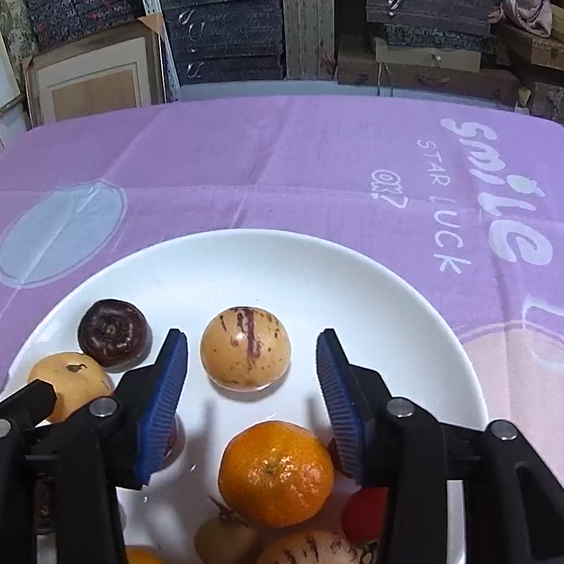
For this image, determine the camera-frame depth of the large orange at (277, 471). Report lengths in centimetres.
11.7 cm.

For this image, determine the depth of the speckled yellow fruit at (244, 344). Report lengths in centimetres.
16.1 cm.

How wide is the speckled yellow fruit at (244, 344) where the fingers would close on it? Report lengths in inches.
1.7 in.

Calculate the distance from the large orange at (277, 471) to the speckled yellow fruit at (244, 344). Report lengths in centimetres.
6.1 cm.

